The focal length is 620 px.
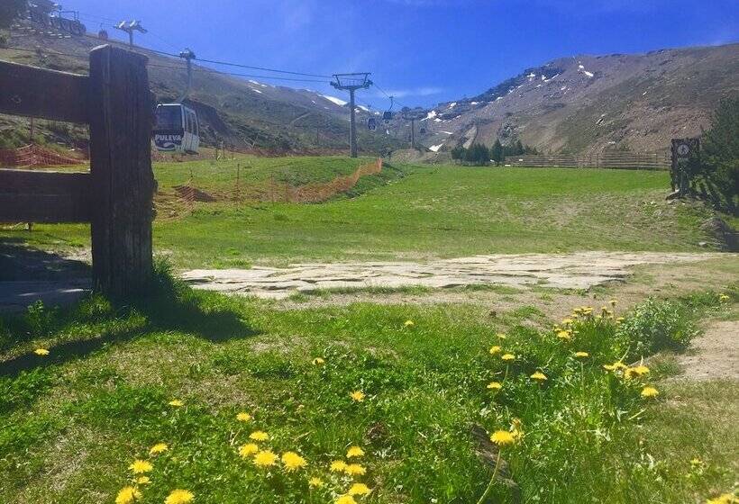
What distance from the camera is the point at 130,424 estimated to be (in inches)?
121

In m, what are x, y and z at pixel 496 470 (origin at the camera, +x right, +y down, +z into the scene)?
(0.52, 0.89, 2.54)

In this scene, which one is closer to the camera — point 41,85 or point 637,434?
point 637,434

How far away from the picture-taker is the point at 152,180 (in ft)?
17.8

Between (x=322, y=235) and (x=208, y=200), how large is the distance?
869cm

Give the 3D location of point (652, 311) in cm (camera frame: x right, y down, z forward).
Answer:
(263, 56, 576)

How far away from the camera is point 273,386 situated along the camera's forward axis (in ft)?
11.8

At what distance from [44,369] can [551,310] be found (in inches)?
190

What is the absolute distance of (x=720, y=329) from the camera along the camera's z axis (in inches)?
217

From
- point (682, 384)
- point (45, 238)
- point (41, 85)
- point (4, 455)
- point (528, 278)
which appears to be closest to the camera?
point (4, 455)

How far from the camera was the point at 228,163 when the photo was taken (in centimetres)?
4278

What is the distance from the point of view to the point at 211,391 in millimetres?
3486

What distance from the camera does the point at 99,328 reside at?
14.4 ft

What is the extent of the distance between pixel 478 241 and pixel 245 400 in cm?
1560

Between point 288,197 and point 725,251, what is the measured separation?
729 inches

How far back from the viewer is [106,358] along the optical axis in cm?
388

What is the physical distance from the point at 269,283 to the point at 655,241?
1933 cm

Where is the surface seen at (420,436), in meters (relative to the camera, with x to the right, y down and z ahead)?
(0.25, 0.90, 3.02)

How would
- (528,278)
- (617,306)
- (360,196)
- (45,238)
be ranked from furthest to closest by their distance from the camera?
(360,196) > (45,238) > (528,278) > (617,306)

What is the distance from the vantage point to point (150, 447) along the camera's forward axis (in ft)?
9.47

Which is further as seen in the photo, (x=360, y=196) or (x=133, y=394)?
(x=360, y=196)

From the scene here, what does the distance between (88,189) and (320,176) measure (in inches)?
1269
